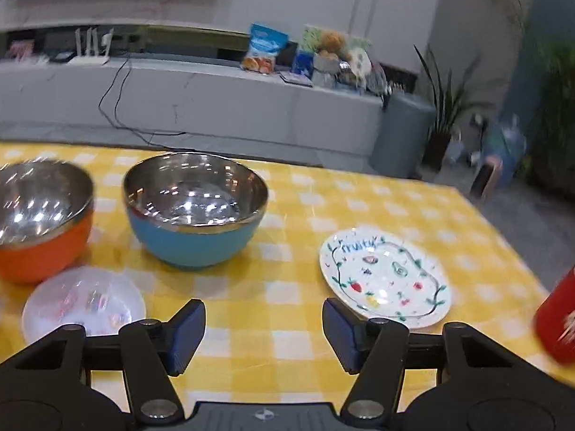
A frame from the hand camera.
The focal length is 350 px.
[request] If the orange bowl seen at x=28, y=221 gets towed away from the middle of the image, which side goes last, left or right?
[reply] right
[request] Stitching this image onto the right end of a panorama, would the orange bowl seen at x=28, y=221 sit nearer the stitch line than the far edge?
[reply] yes
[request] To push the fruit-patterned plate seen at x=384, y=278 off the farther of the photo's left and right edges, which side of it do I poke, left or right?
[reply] right
